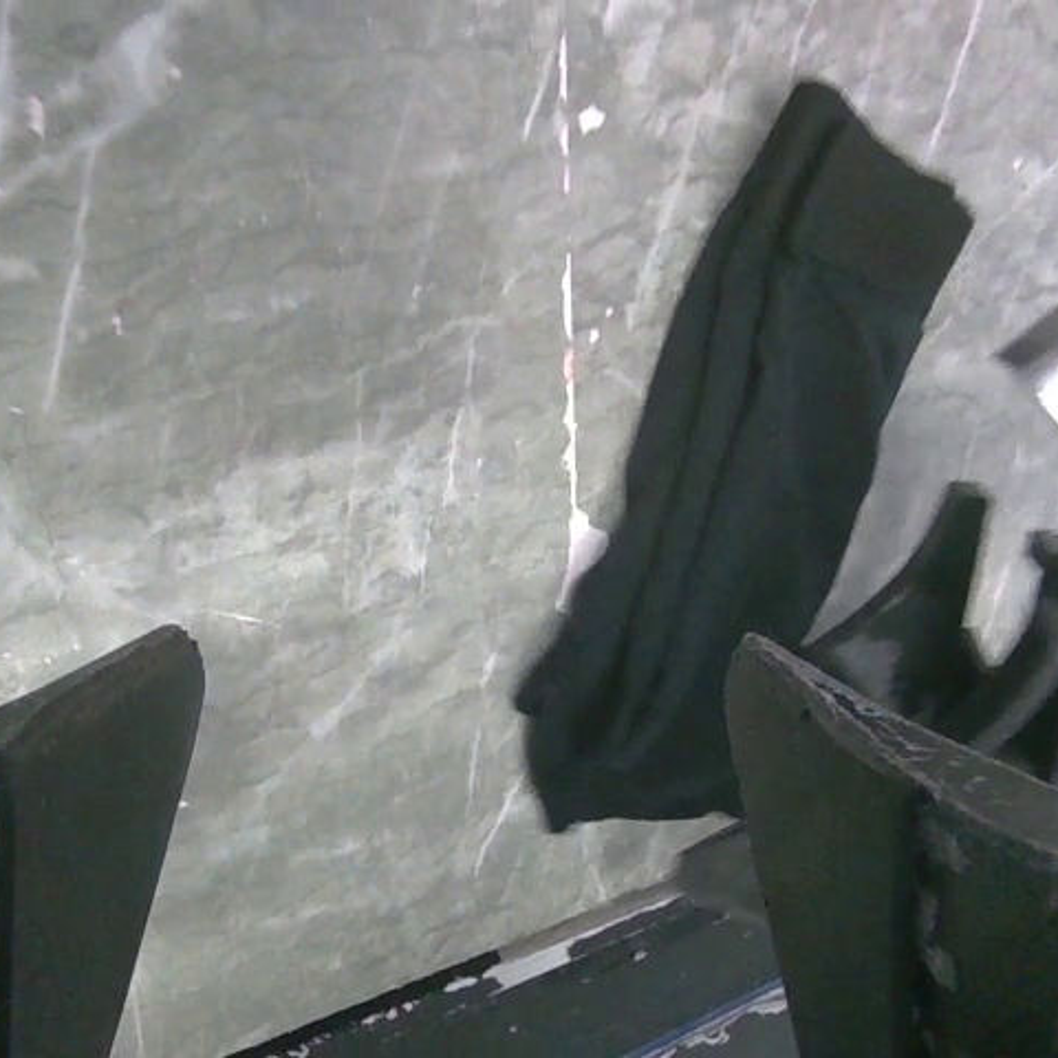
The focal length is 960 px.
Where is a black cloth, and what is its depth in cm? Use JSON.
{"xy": [840, 230], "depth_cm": 30.9}
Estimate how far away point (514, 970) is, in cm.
31.6
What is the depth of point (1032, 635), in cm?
20.6
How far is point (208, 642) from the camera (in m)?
0.244
